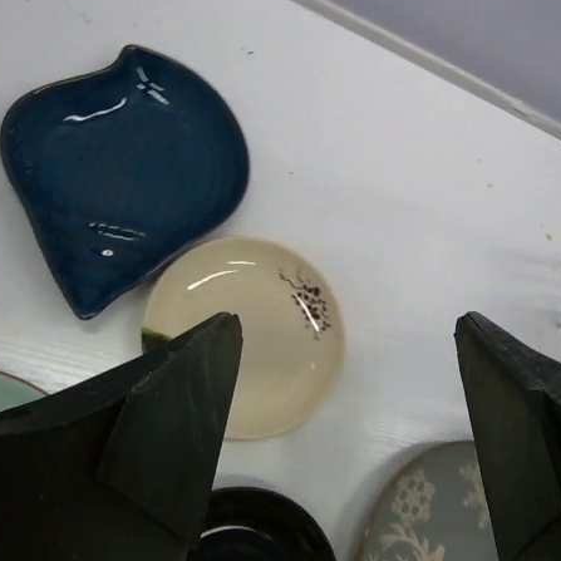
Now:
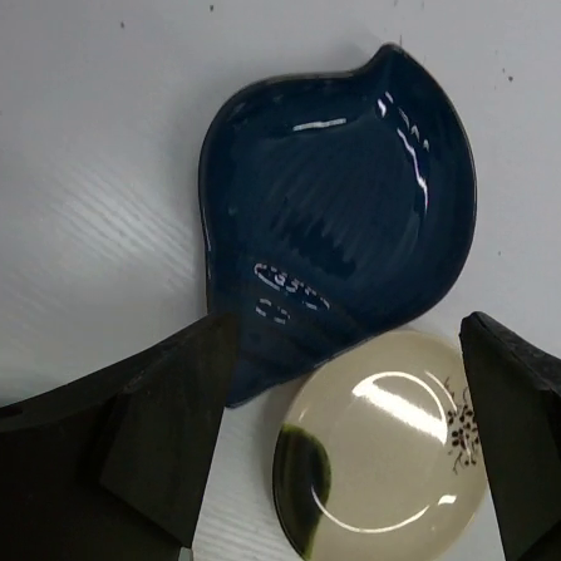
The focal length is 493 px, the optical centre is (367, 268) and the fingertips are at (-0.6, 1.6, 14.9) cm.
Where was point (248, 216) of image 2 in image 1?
[61, 190]
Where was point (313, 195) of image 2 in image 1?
[109, 164]
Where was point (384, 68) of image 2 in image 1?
[132, 61]
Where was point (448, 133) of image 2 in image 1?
[204, 94]
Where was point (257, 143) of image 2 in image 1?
[47, 137]
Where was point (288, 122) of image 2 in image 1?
[67, 117]
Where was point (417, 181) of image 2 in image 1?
[192, 134]
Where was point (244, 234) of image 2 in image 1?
[61, 203]
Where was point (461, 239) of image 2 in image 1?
[240, 161]
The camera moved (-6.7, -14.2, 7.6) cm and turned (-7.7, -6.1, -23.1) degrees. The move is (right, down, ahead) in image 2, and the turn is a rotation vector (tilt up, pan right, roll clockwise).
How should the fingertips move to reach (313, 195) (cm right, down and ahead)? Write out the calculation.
Same point in image 1: (109, 164)
Lens distortion: small
Corrected for the turn = (109, 164) rotated by (7.7, 6.1, 23.1) degrees = (234, 15)
Disparity in y = 15 - 195 = -180 px
Pixels from centre = 15 - 268 = -253 px
Depth = (focal length * move down - pixels from centre * move ahead) / disparity = (493 * (-14.2) - (-253) * 7.6) / (-180) = (-7000.6 - (-1922.8)) / (-180) = -5077.8 / (-180) = 28.2 cm
Right of the camera = (x - centre x) * depth / focal length = (313 - 367) * 28.2 / 493 = -3.1 cm
Down from the camera = (y - centre y) * depth / focal length = (195 - 268) * 28.2 / 493 = -4.2 cm
Offset = (right, down, depth) - fingertips = (-3.1, -4.2, 28.2) - (-0.6, 1.6, 14.9) = (-2.5, -5.8, 13.3) cm
Between the fingers? no
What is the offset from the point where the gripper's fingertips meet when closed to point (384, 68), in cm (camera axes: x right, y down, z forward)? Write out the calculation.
Same point in image 1: (132, 61)
Lens distortion: small
Corrected for the turn = (132, 61) rotated by (7.7, 6.1, 23.1) degrees = (292, -82)
Disparity in y = -82 - 68 = -150 px
Pixels from centre = -82 - 268 = -350 px
Depth = (focal length * move down - pixels from centre * move ahead) / disparity = (493 * (-14.2) - (-350) * 7.6) / (-150) = (-7000.6 - (-2660)) / (-150) = -4340.6 / (-150) = 28.9 cm
Right of the camera = (x - centre x) * depth / focal length = (384 - 367) * 28.9 / 493 = 1.0 cm
Down from the camera = (y - centre y) * depth / focal length = (68 - 268) * 28.9 / 493 = -11.7 cm
Offset = (right, down, depth) - fingertips = (1.0, -11.7, 28.9) - (-0.6, 1.6, 14.9) = (1.6, -13.3, 14.0) cm
Between the fingers? no
